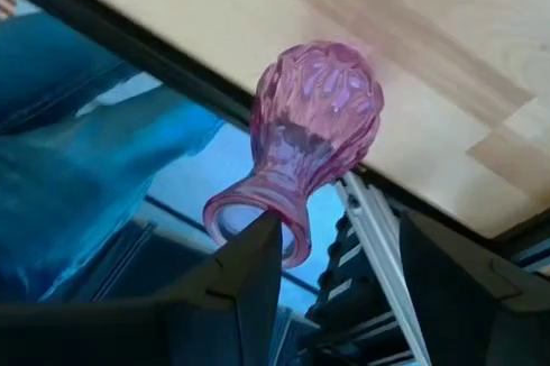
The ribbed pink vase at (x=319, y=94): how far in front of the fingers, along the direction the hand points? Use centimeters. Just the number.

4.2

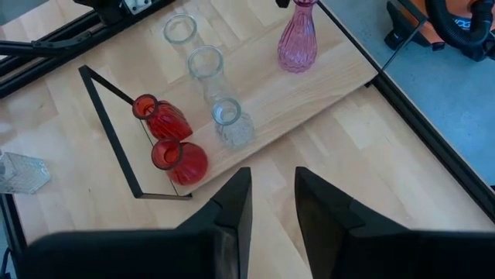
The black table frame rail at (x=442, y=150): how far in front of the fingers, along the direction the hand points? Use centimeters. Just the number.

29.3

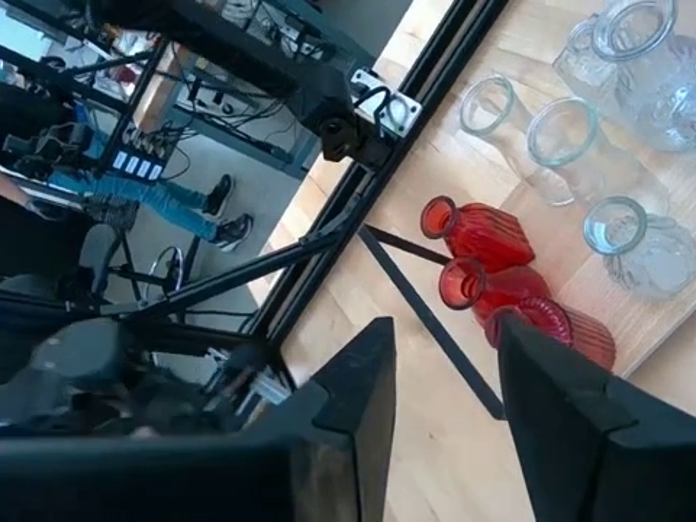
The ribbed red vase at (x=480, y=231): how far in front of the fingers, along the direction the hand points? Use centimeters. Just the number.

29.4

